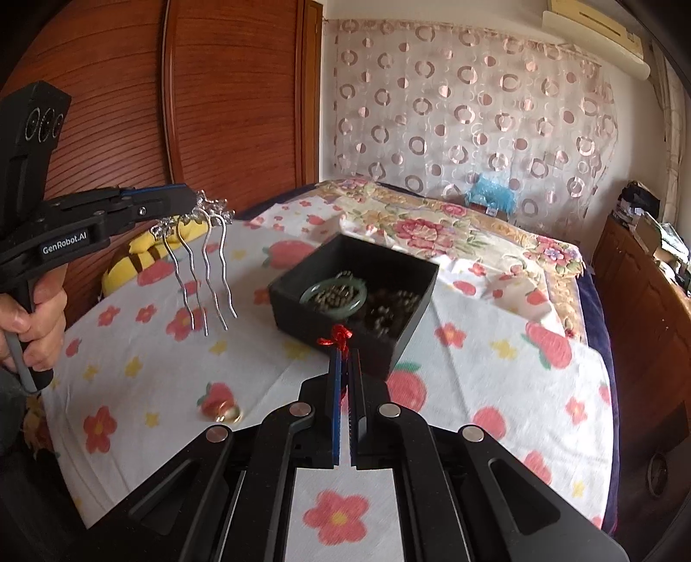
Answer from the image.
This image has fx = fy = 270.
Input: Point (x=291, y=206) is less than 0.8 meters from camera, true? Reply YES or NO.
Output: NO
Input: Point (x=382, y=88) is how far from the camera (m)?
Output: ~1.598 meters
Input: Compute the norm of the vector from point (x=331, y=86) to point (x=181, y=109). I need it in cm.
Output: ~163.9 centimeters
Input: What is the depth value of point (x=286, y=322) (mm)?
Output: ~253 millimeters
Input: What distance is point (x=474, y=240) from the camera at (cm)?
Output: ~103.5 centimeters
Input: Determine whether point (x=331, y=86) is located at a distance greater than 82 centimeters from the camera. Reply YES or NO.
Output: YES
